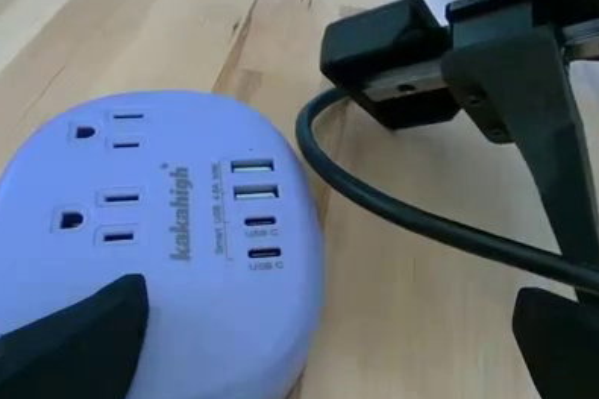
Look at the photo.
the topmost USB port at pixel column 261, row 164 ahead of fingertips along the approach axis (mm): 42
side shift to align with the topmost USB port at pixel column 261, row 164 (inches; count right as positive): -0.7
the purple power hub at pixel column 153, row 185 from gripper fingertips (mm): 59
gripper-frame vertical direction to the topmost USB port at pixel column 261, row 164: up
